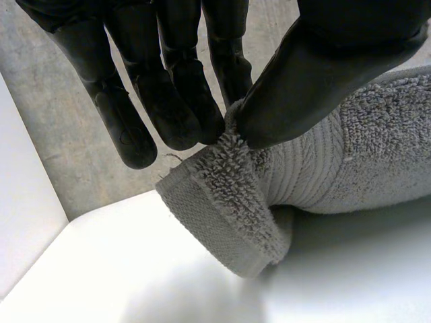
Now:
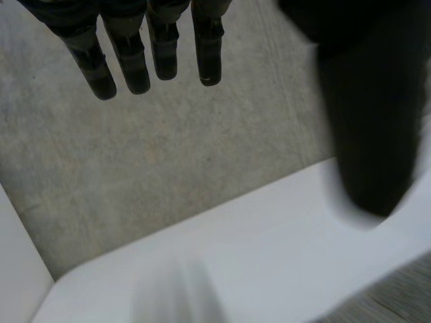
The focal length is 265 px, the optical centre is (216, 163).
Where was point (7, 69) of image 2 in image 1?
[37, 34]
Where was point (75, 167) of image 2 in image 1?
[90, 125]
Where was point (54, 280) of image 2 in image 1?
[69, 221]
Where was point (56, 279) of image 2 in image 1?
[71, 220]
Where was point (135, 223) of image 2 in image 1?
[140, 178]
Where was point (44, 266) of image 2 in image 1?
[61, 208]
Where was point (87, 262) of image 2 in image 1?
[97, 209]
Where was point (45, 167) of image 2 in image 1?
[65, 122]
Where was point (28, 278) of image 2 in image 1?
[48, 213]
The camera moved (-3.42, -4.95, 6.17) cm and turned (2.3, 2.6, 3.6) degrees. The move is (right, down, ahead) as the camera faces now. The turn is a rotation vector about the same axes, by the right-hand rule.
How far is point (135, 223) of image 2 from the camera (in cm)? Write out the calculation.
In image 1: (140, 178)
Lens distortion: small
Without the rotation = (140, 178) rotated by (-2.3, -2.6, -3.6) degrees = (128, 194)
Parallax in y = 194 - 223 = -29 px
Pixels from centre = 194 - 163 = 31 px
Depth = (focal length · move down - pixels from centre · move ahead) / parallax = (265 · (-4.95) - 31 · 6.17) / (-29) = (-1311.75 - 191.27) / (-29) = -1503.02 / (-29) = 51.8 cm
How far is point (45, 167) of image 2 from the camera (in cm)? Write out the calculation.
In image 1: (65, 122)
Lens distortion: small
Without the rotation = (65, 122) rotated by (-2.3, -2.6, -3.6) degrees = (47, 142)
Parallax in y = 142 - 167 = -25 px
Pixels from centre = 142 - 163 = -21 px
Depth = (focal length · move down - pixels from centre · move ahead) / parallax = (265 · (-4.95) - (-21) · 6.17) / (-25) = (-1311.75 - (-129.57)) / (-25) = -1182.18 / (-25) = 47.3 cm
